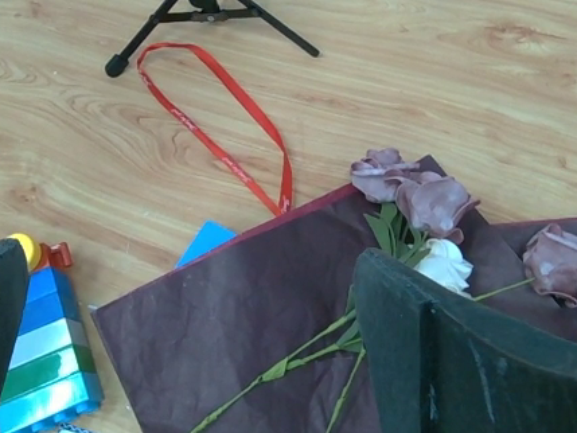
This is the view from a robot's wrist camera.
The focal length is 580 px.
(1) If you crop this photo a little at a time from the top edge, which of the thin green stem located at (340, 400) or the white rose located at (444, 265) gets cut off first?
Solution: The white rose
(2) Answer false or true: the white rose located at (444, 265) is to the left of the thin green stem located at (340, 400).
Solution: False
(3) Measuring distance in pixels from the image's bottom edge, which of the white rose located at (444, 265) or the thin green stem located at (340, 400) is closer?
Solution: The thin green stem
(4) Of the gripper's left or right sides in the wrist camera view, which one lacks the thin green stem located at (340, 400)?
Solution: Left
